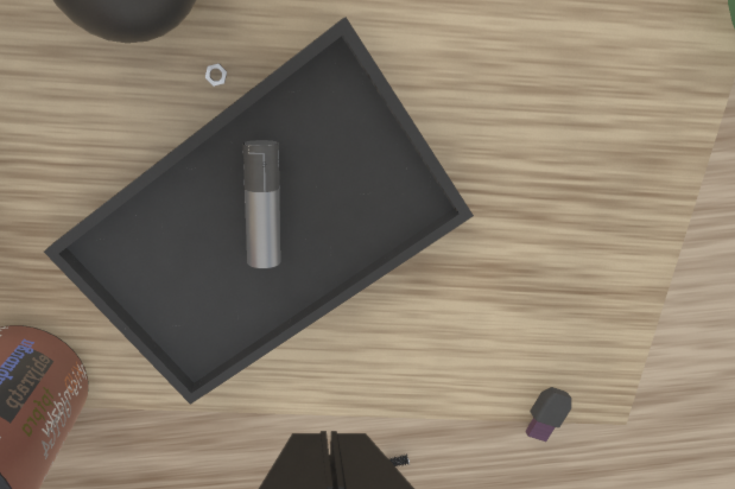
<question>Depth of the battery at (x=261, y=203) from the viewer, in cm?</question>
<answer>approximately 29.7 centimeters</answer>
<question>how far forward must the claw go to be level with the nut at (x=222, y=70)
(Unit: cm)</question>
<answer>approximately 20.7 centimeters</answer>
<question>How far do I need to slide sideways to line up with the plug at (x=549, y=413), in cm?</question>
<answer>15.5 centimeters to the right</answer>
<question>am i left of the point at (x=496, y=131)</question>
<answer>yes</answer>
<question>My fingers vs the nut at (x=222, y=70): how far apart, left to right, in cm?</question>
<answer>3.8 centimeters to the left</answer>
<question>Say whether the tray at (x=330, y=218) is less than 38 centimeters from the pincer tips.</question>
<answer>yes</answer>
